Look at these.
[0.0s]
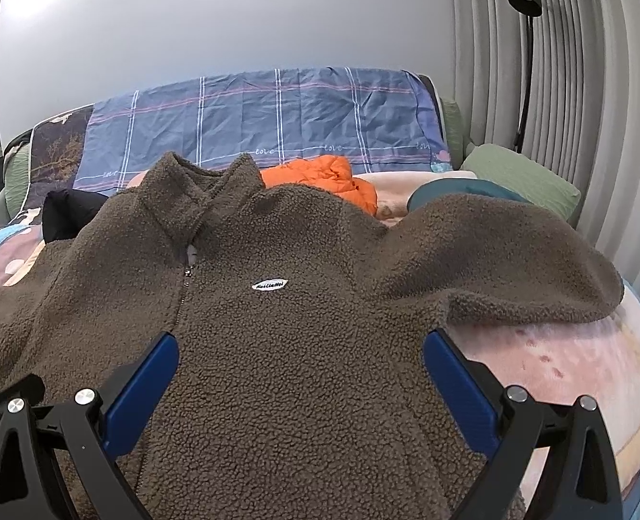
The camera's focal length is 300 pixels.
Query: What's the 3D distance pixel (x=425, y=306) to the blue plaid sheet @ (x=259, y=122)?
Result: About 97.7 cm, straight-line.
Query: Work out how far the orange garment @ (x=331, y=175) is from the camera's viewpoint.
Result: About 49.0 cm from the camera.
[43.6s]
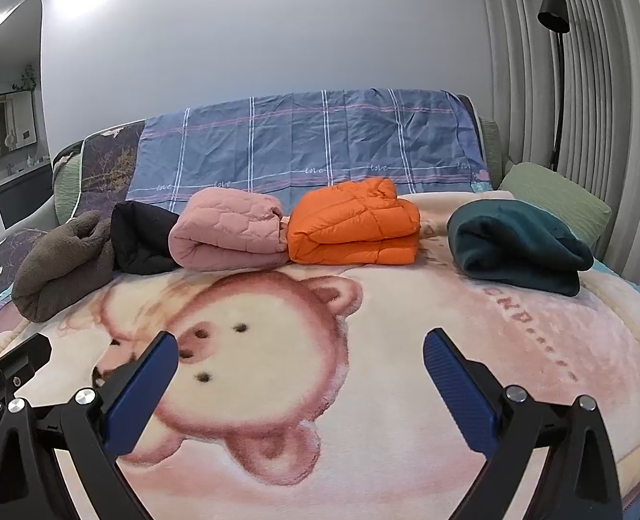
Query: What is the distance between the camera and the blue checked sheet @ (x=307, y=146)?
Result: The depth is 109.0 cm.
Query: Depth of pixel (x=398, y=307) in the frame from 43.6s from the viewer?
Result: Pixel (x=398, y=307) in the frame from 43.6s sits about 38.7 cm away.
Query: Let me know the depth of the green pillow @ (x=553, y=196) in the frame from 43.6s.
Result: 74.2 cm from the camera.
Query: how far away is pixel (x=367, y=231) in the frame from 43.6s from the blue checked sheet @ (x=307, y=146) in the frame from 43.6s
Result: Around 73.6 cm.
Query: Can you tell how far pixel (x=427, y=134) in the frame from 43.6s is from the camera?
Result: It's about 107.0 cm away.
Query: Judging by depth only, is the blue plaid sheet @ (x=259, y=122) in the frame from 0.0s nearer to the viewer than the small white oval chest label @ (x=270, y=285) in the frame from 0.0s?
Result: no
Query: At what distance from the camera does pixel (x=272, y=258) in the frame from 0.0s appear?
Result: 37.6 cm.
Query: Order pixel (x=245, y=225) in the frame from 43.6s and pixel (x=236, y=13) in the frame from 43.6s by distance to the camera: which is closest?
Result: Looks like pixel (x=245, y=225) in the frame from 43.6s.
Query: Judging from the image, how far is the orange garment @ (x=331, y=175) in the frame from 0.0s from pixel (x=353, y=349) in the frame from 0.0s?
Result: Roughly 32.3 cm.
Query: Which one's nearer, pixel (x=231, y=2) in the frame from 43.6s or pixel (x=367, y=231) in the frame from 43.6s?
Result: That would be pixel (x=367, y=231) in the frame from 43.6s.
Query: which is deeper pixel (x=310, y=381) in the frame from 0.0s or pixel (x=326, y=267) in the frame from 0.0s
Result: That's pixel (x=326, y=267) in the frame from 0.0s.
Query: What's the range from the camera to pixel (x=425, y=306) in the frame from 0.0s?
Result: Close to 25.4 cm.
